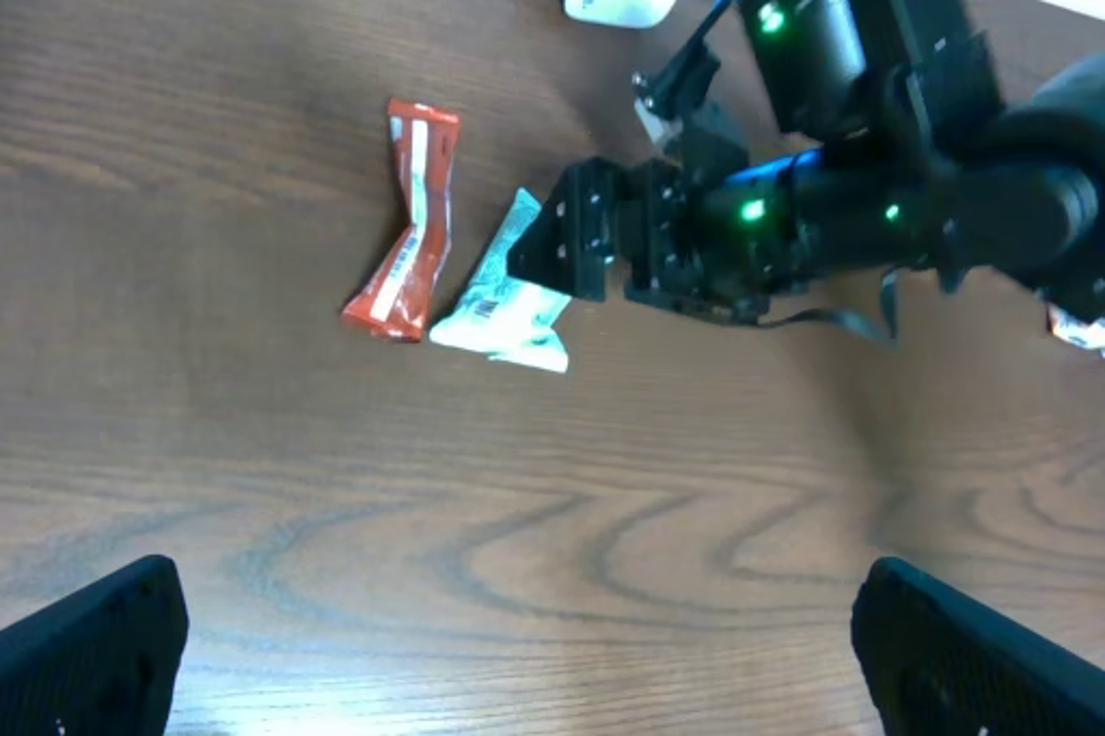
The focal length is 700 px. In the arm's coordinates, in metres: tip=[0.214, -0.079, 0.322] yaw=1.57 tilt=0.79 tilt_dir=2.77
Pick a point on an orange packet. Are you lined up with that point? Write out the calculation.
Orange packet: at (391, 305)
Going straight down, the gripper lands at: (313, 553)
Gap right in the image: about 0.033 m
Gap up in the image: about 0.147 m
Image right, in the arm's axes = (cos(yaw), sin(yaw)) = (cos(1.57), sin(1.57)) = (0.001, 1.000)
Image up, in the arm's axes = (-sin(yaw), cos(yaw)) = (-1.000, 0.001)
Move = gap right * image right + gap up * image up = 0.033 * (0.001, 1.000) + 0.147 * (-1.000, 0.001) = (-0.147, 0.033) m
Goal = tip + move = (0.214, -0.079) + (-0.147, 0.033) = (0.067, -0.046) m
Distance to move = sqrt((-0.147)^2 + 0.033^2) = 0.151 m
Lined up (within 0.02 m)? 0.151 >= 0.02, so no
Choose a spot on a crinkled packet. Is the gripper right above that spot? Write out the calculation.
Crinkled packet: at (506, 314)
Going straight down, the gripper lands at: (313, 553)
Gap right in the image: about 0.099 m
Gap up in the image: about 0.143 m
Image right, in the arm's axes = (cos(yaw), sin(yaw)) = (cos(1.57), sin(1.57)) = (0.001, 1.000)
Image up, in the arm's axes = (-sin(yaw), cos(yaw)) = (-1.000, 0.001)
Move = gap right * image right + gap up * image up = 0.099 * (0.001, 1.000) + 0.143 * (-1.000, 0.001) = (-0.143, 0.099) m
Goal = tip + move = (0.214, -0.079) + (-0.143, 0.099) = (0.071, 0.020) m
Distance to move = sqrt((-0.143)^2 + 0.099^2) = 0.174 m
Lined up (within 0.02 m)? 0.174 >= 0.02, so no
